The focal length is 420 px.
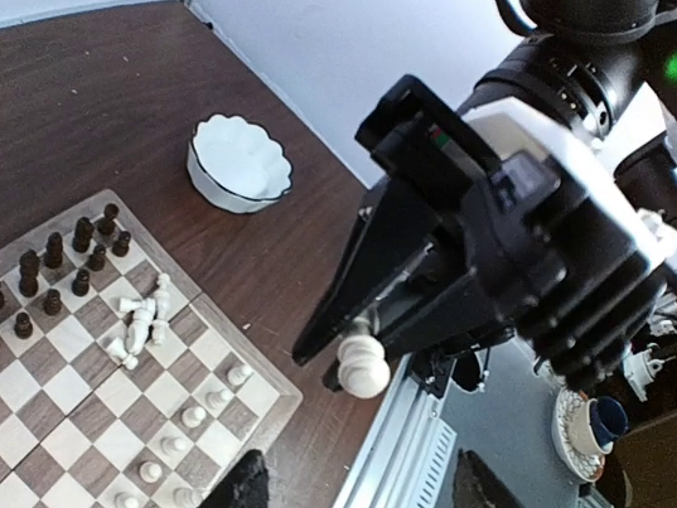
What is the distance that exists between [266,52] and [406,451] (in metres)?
0.691

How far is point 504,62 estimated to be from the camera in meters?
0.157

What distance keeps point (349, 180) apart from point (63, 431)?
1.827 ft

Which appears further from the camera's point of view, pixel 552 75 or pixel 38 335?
pixel 38 335

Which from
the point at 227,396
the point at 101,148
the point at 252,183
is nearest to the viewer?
the point at 227,396

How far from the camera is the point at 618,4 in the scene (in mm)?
101

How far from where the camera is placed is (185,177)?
483 mm

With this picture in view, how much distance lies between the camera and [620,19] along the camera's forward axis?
106mm

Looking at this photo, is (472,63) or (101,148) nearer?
(101,148)

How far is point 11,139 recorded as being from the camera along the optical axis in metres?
0.351

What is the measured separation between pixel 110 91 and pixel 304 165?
0.306 meters

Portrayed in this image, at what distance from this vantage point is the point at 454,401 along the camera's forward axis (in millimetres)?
568

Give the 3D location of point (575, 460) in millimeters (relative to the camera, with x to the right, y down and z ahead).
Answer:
(426, 378, 626)

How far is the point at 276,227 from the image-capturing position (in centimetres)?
53.7

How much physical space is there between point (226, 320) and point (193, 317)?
0.034m

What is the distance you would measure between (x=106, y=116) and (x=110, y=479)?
400 mm

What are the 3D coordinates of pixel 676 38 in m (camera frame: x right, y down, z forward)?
(0.145, -0.094, 0.126)

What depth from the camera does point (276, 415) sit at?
37.4 cm

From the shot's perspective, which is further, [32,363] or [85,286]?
[85,286]

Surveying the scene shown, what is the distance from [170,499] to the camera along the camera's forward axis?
0.903 feet

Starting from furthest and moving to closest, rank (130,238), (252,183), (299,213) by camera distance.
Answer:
1. (299,213)
2. (252,183)
3. (130,238)

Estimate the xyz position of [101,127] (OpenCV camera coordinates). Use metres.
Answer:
(-0.281, -0.147, 0.435)

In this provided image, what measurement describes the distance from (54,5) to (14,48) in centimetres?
13.6
